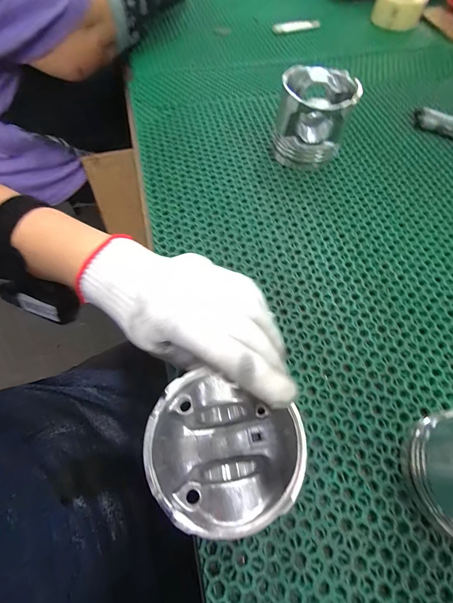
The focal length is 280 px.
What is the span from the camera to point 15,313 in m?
0.437

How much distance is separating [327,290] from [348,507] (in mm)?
198

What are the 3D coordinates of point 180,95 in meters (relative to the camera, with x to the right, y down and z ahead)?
(-0.079, -0.349, 0.477)

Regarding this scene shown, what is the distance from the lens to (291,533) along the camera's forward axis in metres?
0.217

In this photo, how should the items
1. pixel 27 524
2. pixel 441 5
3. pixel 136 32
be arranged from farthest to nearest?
pixel 441 5, pixel 136 32, pixel 27 524

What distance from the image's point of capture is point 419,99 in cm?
49.1

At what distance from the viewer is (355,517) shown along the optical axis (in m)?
0.221

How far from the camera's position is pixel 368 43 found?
57.9 cm

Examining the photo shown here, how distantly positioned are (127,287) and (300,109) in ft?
0.987

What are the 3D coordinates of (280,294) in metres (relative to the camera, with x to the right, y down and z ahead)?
(0.060, -0.007, 0.310)

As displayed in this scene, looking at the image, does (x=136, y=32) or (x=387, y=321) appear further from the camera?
(x=136, y=32)

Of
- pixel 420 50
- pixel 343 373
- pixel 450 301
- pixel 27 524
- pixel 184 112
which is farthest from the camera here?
pixel 420 50

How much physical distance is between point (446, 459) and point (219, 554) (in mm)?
179

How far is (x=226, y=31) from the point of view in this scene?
592 mm

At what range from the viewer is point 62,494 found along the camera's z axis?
272mm

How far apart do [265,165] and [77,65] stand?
15.23 inches

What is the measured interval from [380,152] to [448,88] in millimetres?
247

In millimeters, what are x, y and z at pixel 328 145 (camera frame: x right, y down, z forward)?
(136, -207, 374)

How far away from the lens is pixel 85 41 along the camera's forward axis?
1.506ft

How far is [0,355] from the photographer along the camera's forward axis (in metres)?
0.439

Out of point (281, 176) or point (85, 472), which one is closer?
point (85, 472)

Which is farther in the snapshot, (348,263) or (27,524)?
(348,263)

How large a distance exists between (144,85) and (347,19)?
0.504 m
